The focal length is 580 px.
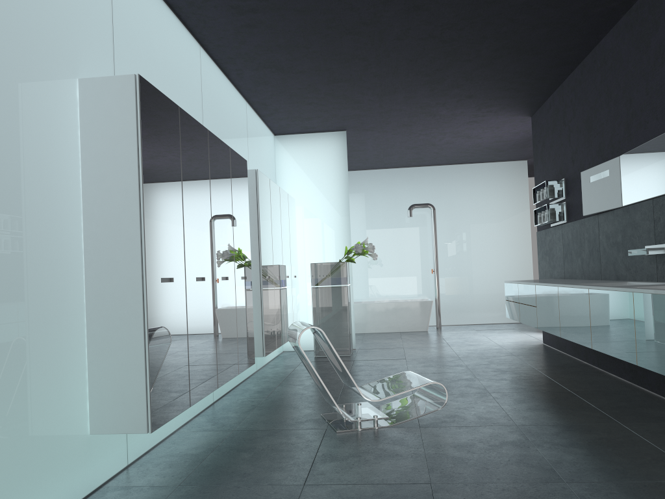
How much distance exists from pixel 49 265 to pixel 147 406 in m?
1.02

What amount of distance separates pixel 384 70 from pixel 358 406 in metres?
4.18

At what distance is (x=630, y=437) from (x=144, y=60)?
4.72m

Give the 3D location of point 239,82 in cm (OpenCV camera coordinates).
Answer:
(-118, -229, 733)

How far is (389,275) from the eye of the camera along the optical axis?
44.8ft

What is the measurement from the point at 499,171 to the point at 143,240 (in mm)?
11313

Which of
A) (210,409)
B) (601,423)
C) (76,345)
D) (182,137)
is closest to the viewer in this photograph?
(76,345)

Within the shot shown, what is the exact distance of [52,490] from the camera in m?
3.14

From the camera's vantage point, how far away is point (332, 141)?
32.7 feet

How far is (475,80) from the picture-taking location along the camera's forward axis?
25.2 ft

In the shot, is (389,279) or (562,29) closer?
(562,29)

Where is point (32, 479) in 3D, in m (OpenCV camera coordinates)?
(-1.55, 1.12, 2.98)

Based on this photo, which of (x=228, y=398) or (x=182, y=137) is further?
(x=228, y=398)

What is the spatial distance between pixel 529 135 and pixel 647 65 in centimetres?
567

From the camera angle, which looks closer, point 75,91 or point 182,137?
point 75,91

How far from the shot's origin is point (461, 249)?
13499mm

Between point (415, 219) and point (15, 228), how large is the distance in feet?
37.1

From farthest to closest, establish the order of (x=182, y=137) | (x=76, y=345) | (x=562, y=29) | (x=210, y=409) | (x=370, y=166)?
(x=370, y=166), (x=562, y=29), (x=210, y=409), (x=182, y=137), (x=76, y=345)

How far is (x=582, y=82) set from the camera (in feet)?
23.4

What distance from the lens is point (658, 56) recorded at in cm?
517

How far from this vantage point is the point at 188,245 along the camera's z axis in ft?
14.2

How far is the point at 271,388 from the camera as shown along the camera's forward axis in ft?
21.8

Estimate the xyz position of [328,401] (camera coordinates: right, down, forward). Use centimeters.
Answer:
(-4, 124, 509)
